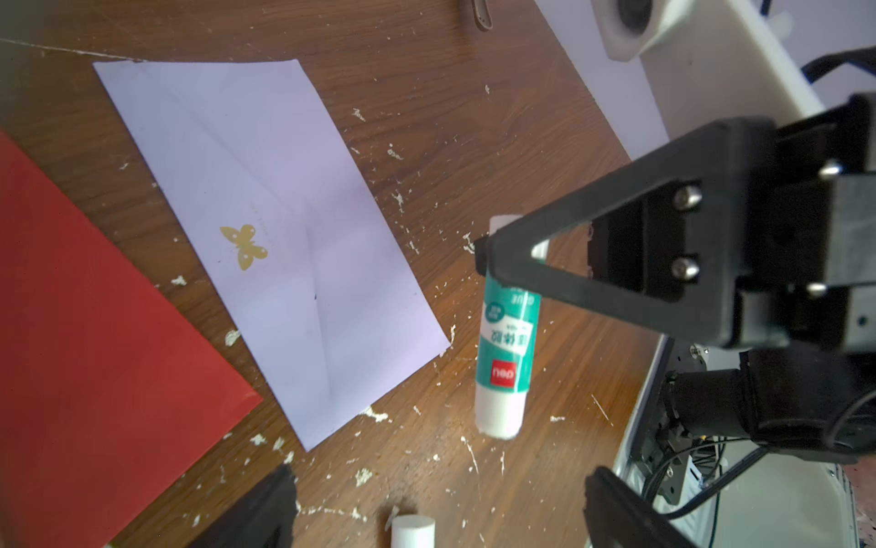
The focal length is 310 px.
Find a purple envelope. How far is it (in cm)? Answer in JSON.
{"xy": [266, 228], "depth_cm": 18.1}
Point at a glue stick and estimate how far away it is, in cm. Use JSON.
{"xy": [503, 351], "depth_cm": 12.3}
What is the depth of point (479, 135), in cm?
30.1
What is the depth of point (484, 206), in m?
0.280
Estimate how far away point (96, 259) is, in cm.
14.1
